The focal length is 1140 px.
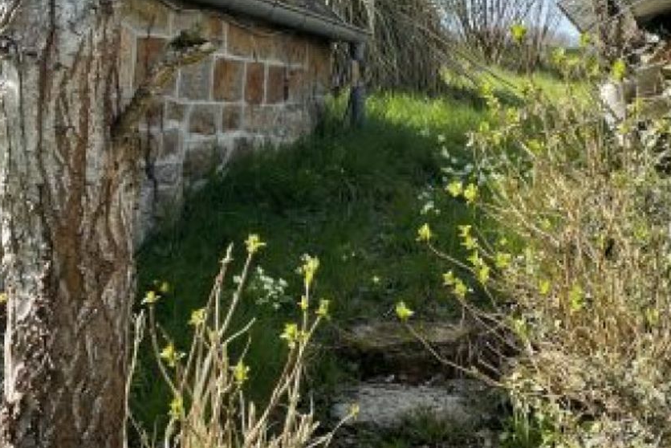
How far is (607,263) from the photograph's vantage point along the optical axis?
4.72 m

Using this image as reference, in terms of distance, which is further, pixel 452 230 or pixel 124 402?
pixel 452 230

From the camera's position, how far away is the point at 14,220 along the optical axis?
2.77 meters

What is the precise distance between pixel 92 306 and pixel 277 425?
2805 mm

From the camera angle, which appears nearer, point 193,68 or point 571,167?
point 571,167

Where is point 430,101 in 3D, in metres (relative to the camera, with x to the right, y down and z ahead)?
(0.93, -1.19, 10.99)

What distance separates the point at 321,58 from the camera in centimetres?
985

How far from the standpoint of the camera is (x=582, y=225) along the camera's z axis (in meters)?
4.87

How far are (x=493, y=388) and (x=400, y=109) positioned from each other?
5.02 meters

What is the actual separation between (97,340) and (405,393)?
322cm

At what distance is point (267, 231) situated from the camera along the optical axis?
7.30 meters

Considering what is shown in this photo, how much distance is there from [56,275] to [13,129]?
36cm

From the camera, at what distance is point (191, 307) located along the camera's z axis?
6059 millimetres

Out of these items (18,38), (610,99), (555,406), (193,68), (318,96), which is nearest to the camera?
(18,38)

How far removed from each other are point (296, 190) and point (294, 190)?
0.06 feet

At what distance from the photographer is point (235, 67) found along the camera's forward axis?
806 centimetres

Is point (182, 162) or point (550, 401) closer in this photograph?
point (550, 401)

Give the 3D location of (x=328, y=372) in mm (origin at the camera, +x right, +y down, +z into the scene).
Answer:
(-31, 748, 5884)

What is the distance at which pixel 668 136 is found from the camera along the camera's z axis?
529 centimetres

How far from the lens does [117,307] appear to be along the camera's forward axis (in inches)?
114

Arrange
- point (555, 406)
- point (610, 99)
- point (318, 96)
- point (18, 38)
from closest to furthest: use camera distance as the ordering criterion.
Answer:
1. point (18, 38)
2. point (555, 406)
3. point (610, 99)
4. point (318, 96)

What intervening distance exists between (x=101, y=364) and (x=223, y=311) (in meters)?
3.37

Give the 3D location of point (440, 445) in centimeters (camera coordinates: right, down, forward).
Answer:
(50, 104, 552)
